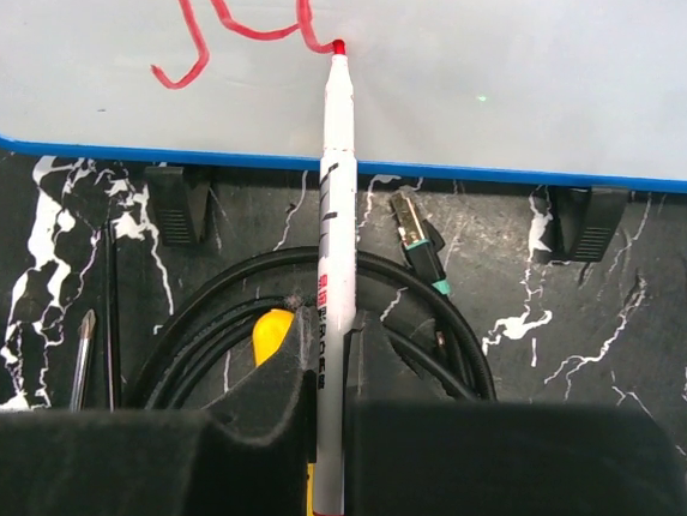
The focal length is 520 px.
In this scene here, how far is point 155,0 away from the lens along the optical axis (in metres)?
0.138

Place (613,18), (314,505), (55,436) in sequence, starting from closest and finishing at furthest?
(55,436), (314,505), (613,18)

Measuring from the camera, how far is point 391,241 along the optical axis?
20.7cm

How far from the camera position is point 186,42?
0.148 m

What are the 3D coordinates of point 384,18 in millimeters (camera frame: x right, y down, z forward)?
(11, -63, 137)

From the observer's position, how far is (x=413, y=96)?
0.155 metres

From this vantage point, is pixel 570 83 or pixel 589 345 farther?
pixel 589 345

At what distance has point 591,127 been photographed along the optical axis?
0.158 meters

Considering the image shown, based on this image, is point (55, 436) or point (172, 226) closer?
point (55, 436)

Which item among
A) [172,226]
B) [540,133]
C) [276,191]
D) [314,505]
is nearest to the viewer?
[314,505]

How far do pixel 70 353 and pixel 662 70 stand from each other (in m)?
0.232

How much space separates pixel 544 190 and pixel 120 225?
0.566 feet

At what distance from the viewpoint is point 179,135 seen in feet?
0.576

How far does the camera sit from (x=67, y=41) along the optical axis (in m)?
0.150

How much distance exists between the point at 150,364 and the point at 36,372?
0.053m

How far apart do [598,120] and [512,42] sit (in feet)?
0.133

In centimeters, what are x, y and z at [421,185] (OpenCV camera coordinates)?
(3.2, -2.9, 20.8)

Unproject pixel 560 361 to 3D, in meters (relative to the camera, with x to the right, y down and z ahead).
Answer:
(0.087, 0.041, 0.202)

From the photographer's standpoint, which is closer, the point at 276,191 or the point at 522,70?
the point at 522,70

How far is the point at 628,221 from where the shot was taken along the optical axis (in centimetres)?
20.2

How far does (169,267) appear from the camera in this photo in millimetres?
213

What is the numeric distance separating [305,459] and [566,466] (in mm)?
53

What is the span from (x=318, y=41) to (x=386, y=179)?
0.074 metres
